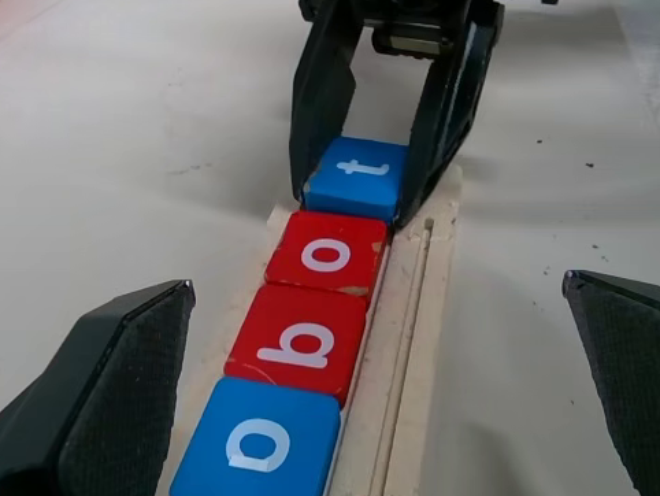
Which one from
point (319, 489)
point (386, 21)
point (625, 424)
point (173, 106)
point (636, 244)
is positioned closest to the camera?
point (625, 424)

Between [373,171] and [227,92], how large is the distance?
114 millimetres

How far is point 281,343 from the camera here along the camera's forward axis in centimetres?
12.9

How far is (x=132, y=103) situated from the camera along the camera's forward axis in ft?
0.84

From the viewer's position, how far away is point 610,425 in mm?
90

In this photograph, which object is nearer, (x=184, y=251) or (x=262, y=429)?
(x=262, y=429)

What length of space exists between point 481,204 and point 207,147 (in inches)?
4.42

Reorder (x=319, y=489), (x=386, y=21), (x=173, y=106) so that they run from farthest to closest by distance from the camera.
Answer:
(x=173, y=106), (x=386, y=21), (x=319, y=489)

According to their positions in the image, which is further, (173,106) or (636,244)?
(173,106)

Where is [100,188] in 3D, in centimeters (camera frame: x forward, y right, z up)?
(20.8, -8.9, 2.3)

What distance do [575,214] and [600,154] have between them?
0.04 m

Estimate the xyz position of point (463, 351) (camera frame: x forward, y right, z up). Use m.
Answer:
(0.137, 0.034, -0.027)

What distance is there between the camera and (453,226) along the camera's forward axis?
6.41 inches

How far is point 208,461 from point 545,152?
6.22 inches

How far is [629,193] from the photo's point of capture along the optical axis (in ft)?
0.58

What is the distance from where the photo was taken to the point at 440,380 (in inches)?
5.18

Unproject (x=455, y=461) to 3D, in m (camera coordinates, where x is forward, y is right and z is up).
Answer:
(0.117, 0.028, -0.048)

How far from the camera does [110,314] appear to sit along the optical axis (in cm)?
7.9

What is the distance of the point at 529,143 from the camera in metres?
0.20

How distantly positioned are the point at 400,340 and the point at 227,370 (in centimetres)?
4.4

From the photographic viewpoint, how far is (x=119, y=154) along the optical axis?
0.22 m

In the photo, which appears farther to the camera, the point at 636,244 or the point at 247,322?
the point at 636,244

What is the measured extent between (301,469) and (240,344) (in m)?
0.04
